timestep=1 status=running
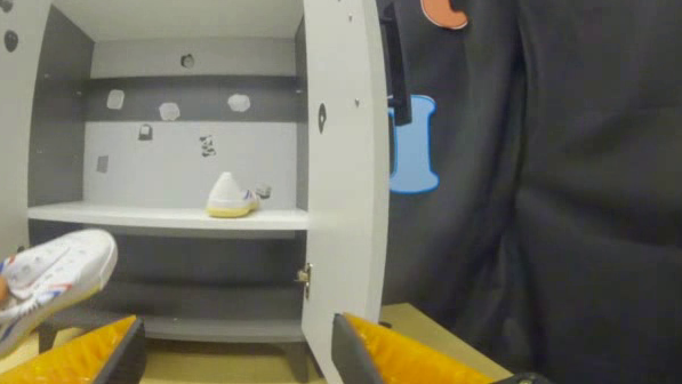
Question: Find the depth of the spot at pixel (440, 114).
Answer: Approx. 1.043 metres

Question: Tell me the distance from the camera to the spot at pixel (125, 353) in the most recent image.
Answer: Approx. 0.104 metres

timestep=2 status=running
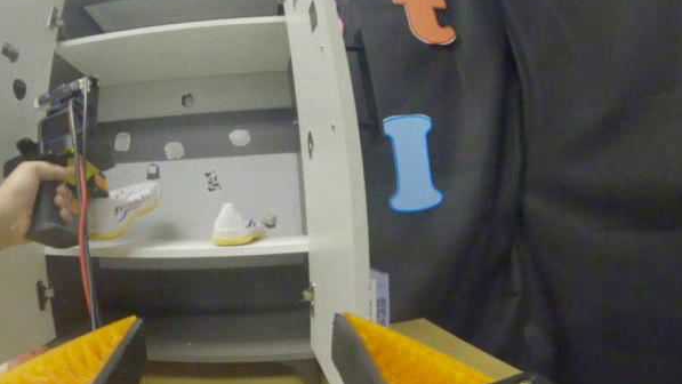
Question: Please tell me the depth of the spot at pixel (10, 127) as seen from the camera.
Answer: Approx. 0.359 metres

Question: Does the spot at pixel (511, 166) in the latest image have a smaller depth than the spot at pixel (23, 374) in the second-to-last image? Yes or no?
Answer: No

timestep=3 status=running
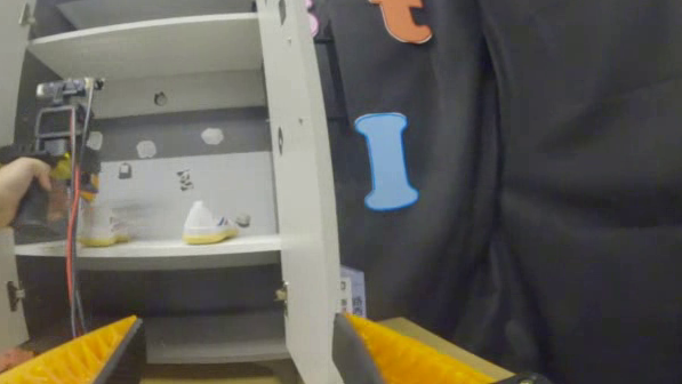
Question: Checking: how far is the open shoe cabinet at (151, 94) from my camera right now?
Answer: Approx. 0.707 metres

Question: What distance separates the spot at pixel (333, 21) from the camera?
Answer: Approx. 1.054 metres

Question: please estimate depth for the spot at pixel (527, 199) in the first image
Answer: Approx. 1.097 metres

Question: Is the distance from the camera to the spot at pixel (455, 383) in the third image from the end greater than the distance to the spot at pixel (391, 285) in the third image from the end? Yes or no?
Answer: No

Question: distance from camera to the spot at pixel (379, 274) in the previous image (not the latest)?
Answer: Approx. 0.671 metres

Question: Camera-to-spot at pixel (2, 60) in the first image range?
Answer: Approx. 0.313 metres

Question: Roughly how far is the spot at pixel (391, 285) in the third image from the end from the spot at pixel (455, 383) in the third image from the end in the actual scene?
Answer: Approx. 0.987 metres

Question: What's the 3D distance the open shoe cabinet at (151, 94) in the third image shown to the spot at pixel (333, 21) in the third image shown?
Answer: Approx. 0.652 metres

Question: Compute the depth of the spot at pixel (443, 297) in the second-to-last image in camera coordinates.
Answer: Approx. 1.066 metres

